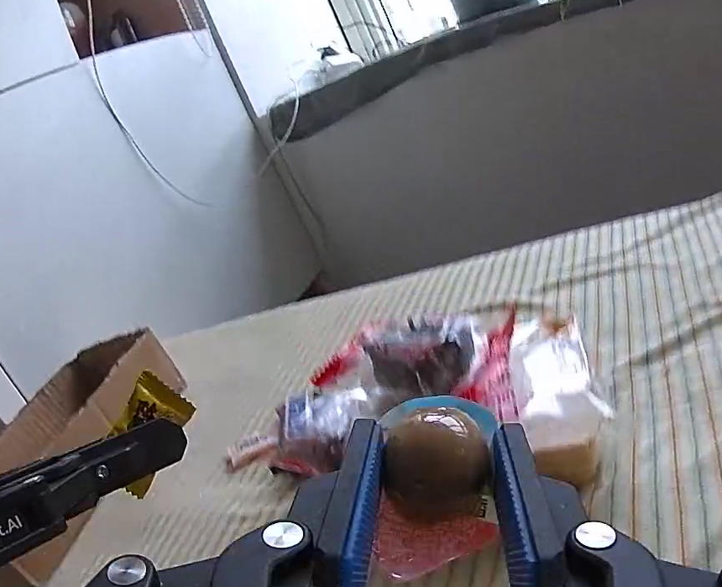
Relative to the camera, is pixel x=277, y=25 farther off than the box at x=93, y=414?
Yes.

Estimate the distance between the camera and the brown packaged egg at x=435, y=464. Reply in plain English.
The depth of the brown packaged egg at x=435, y=464 is 104 millimetres.

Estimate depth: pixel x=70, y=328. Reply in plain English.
Pixel x=70, y=328 sits 543 millimetres from the camera.

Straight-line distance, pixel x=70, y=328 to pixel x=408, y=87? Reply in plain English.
A string stretched from pixel x=70, y=328 to pixel x=408, y=87 would measure 597 millimetres.

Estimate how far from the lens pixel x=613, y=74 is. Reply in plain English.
Relative to the camera, pixel x=613, y=74 sits at a depth of 638 millimetres.

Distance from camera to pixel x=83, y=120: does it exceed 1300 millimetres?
No.

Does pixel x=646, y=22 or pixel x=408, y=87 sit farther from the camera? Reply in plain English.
Comparing pixel x=408, y=87 and pixel x=646, y=22, the more distant object is pixel x=408, y=87.

